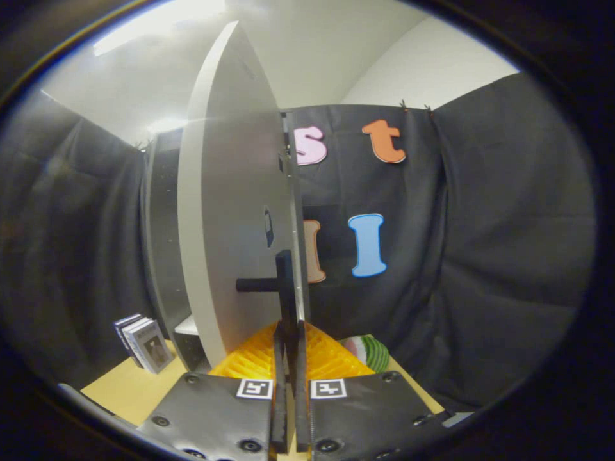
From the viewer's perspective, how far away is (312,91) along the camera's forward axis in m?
1.768

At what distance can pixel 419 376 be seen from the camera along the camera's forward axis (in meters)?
0.810

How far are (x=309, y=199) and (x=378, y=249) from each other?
0.370 meters

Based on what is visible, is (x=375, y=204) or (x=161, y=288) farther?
(x=375, y=204)

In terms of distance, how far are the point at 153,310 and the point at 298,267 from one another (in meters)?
1.059

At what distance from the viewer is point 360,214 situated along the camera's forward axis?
2.739ft

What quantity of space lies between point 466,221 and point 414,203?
10.00 inches

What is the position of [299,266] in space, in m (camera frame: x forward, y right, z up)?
(0.411, -0.016, -0.081)

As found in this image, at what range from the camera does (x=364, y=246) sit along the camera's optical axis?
838 mm

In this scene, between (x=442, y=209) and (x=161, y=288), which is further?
(x=442, y=209)

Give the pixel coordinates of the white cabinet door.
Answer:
(229,218)

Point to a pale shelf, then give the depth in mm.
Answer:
(188, 326), 440 mm

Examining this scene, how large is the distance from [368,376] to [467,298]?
0.936 meters

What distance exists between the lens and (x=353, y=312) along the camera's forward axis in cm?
85.4

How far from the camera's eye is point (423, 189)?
2.594 ft

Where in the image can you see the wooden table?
(129, 387)

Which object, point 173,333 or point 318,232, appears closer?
point 173,333

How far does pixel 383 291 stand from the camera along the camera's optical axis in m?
0.839

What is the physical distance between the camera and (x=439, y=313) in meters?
0.807

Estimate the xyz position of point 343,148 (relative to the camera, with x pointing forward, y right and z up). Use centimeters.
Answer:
(83.6, 15.6, 40.4)
